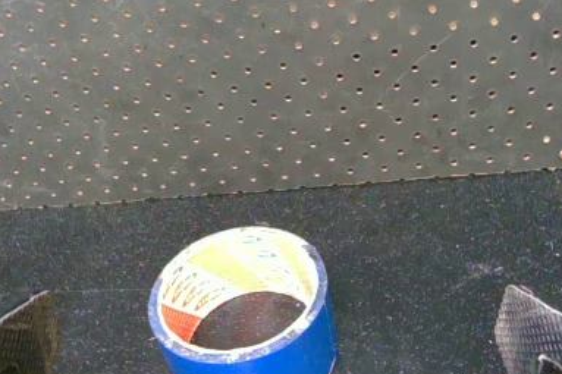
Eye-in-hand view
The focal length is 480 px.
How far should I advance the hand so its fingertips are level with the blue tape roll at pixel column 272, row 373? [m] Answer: 0.069
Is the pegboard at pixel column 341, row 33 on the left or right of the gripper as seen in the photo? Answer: right
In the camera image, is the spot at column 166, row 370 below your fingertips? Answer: yes
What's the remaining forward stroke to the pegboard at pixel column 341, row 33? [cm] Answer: 25.0
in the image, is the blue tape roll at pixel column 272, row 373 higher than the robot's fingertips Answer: no
